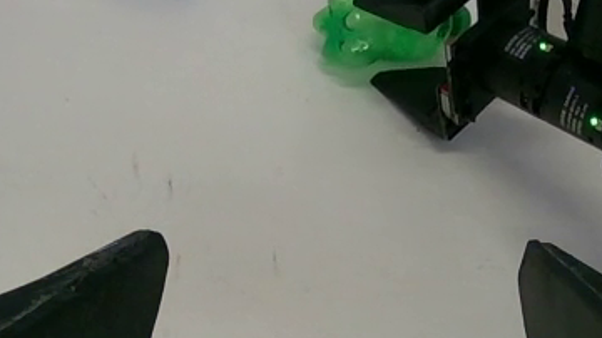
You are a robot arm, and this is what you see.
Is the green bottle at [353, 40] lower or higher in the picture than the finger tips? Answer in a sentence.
The green bottle at [353, 40] is higher in the picture.
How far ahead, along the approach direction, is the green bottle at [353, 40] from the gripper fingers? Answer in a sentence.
Depth-wise, along the approach, the green bottle at [353, 40] lies in front of the fingers by 0.335 metres.
